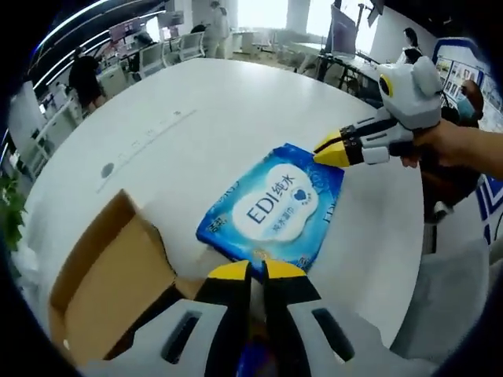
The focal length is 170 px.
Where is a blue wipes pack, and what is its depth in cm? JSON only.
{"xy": [273, 215], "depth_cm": 17.0}
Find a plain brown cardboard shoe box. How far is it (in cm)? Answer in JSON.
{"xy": [134, 286], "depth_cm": 12.3}
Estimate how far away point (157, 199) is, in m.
0.21
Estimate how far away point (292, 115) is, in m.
0.34
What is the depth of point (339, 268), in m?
0.17
